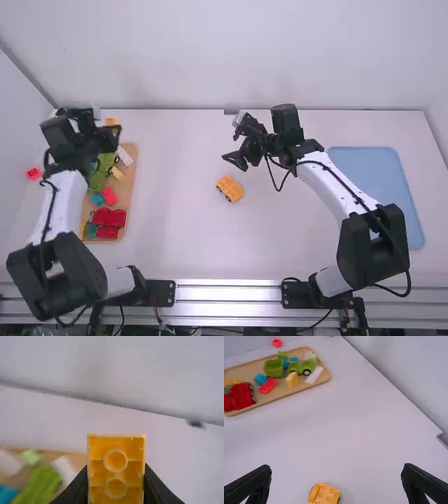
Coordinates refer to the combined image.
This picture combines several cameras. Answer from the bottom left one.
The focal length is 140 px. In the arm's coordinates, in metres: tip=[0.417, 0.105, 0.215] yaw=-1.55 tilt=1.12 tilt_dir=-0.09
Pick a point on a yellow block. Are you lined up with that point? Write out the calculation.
Yellow block: at (115, 441)
Going straight down, the gripper lands at: (115, 470)
Gap right in the picture ~ -0.007 m
Gap up in the picture ~ 0.006 m
Picture right, in the arm's axes = (cos(yaw), sin(yaw)) = (cos(-1.55), sin(-1.55)) = (0.021, -1.000)
Picture up, in the arm's axes = (-sin(yaw), cos(yaw)) = (1.000, 0.021)
Move = gap right * picture right + gap up * picture up = -0.007 * (0.021, -1.000) + 0.006 * (1.000, 0.021) = (0.006, 0.007) m
Goal = tip + move = (0.417, 0.105) + (0.006, 0.007) = (0.423, 0.112) m
Distance to move = sqrt(0.006**2 + 0.007**2) = 0.009 m
Lined up (within 0.02 m)? 0.009 < 0.02, so yes
